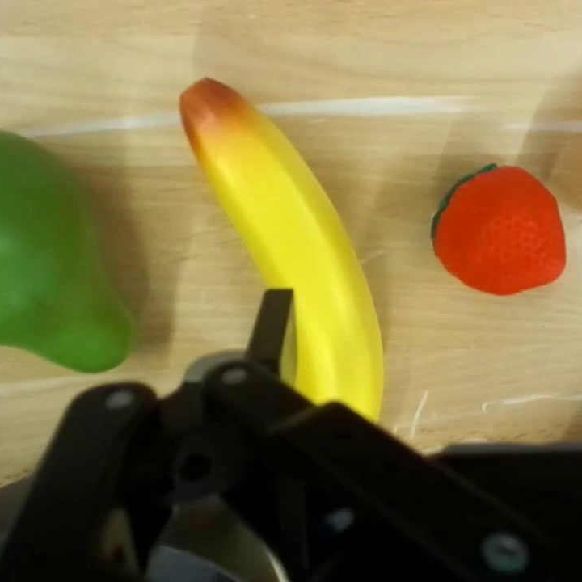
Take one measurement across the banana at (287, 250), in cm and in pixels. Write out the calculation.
Real size ≈ 3.1 cm
Edges: (256, 264), (342, 226)
Apparent size = √((342 - 256)² + (264 - 226)²) = 94 px
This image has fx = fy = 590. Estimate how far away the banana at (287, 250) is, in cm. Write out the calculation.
Distance = focal length · real size / apparent size = 590 · 3.1 / 94 = 19.5 cm
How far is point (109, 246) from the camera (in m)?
0.230
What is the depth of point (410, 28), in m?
0.211
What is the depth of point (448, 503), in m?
0.074
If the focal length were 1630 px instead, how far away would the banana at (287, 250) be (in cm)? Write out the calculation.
Distance = focal length · real size / apparent size = 1630 · 3.1 / 94 = 53.8 cm
